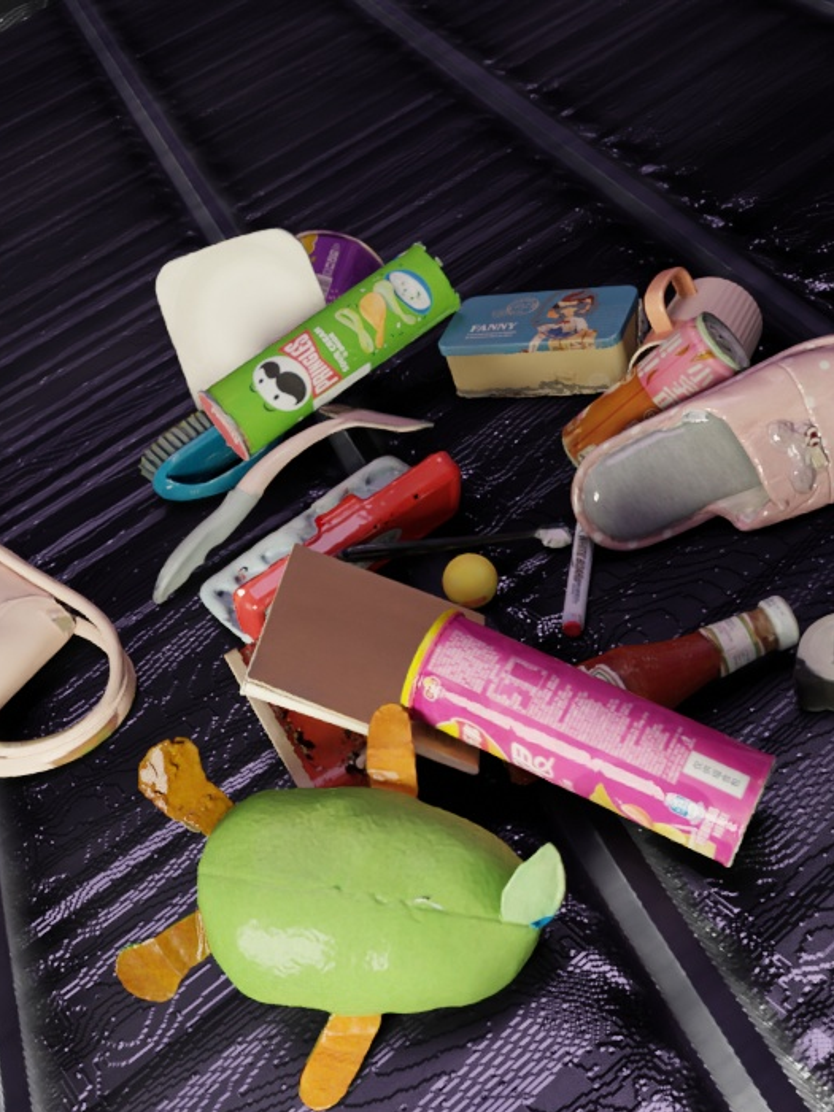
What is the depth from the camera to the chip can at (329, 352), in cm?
125.6
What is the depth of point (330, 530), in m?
1.072
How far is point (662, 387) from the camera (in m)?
1.074
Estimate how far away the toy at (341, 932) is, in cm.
81.7
